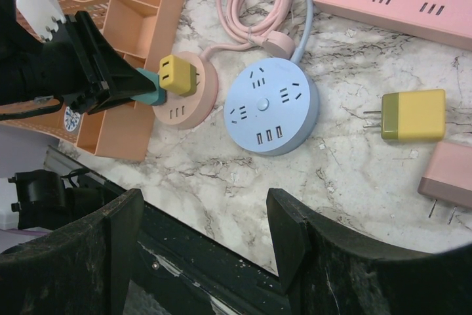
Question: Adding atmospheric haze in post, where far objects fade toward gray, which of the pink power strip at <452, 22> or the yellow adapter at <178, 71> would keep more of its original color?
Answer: the pink power strip

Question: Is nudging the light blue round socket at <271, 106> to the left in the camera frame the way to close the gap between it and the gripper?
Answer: yes

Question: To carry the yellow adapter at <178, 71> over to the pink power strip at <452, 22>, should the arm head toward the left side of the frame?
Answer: no

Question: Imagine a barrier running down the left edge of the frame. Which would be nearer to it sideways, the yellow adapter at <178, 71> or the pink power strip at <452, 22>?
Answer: the yellow adapter

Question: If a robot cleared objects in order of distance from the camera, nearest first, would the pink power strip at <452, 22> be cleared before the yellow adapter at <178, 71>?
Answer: yes

